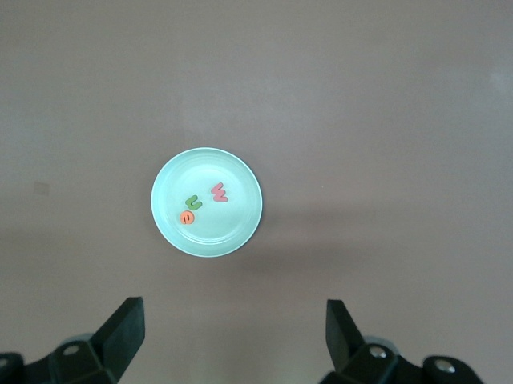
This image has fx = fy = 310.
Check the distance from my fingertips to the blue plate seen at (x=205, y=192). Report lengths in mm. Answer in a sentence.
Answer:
Measured at the fingertips, my distance to the blue plate is 419 millimetres.
